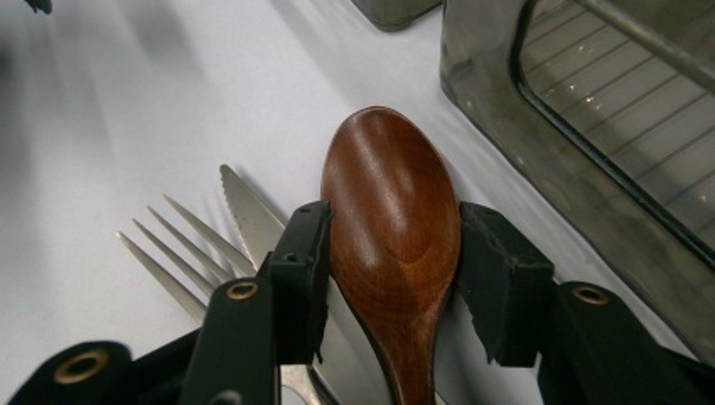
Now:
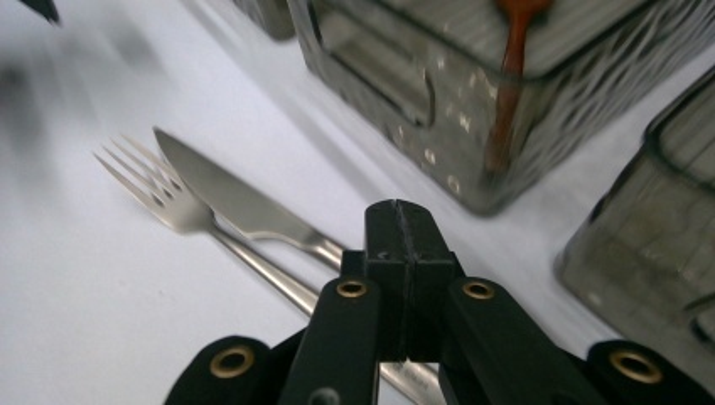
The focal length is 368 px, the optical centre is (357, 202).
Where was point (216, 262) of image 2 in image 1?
out of view
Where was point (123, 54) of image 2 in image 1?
[148, 33]
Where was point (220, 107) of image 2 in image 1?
[296, 148]
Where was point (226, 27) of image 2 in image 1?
[300, 0]
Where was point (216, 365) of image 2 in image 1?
on the gripper
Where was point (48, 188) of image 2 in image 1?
[35, 261]
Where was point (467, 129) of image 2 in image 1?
out of view
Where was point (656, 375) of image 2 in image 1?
on the gripper
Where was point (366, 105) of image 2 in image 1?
[588, 207]
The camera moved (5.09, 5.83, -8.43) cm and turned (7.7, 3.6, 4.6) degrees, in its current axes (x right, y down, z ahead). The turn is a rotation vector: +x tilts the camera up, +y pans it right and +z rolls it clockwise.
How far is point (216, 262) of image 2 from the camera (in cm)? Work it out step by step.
In image 1: out of view, so can't triangulate
Depth ≈ 16.7 cm
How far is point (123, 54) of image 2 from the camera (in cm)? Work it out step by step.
In image 1: (148, 33)
Lens distortion: small
Corrected for the turn = (148, 33) rotated by (-7.7, -3.6, -4.6) degrees = (116, 102)
Parallax in y = 102 - 54 = 48 px
Pixels from centre = 102 - 202 = -100 px
Depth = (focal length * move down - pixels from centre * move ahead) / parallax = (368 * 5.83 - (-100) * (-8.43)) / 48 = (2145.44 - 843) / 48 = 1302.44 / 48 = 27.1 cm
